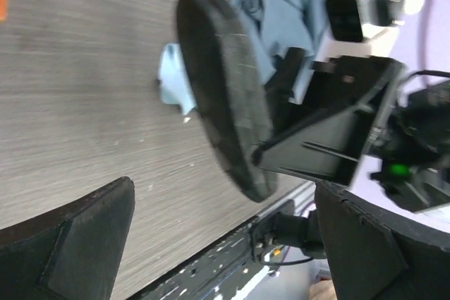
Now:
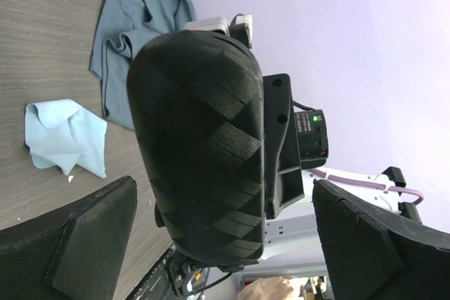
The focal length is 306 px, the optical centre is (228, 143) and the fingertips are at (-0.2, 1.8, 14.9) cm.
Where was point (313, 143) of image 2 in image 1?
out of view
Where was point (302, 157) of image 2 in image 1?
[445, 136]
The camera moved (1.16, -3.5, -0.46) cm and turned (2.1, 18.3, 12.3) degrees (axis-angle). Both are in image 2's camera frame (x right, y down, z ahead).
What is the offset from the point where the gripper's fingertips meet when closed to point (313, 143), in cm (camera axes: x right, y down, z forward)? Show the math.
Match in image 1: out of view, so can't triangulate
Estimated depth ≈ 31.9 cm
Right of the camera = (x - centre x) * depth / focal length = (313 - 228) * 31.9 / 306 = 8.9 cm
Down from the camera = (y - centre y) * depth / focal length = (143 - 143) * 31.9 / 306 = 0.0 cm
Offset = (right, down, depth) - fingertips = (8.9, 0.0, 31.9) - (-0.2, 1.8, 14.9) = (9.1, -1.8, 17.0) cm
Between the fingers? no
